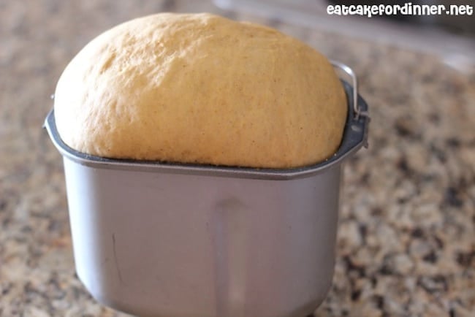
How far away does the pan handle @ (354,88) sit from the point where this was shot (centimeters)? Number only.
62.4
What depth does the camera see the risen bread dough @ (201,94) at (centimeters)? Number only.
57.5
How long is the risen bread dough @ (201,94) from one end to the other (centimeters)? Number only.
17.8
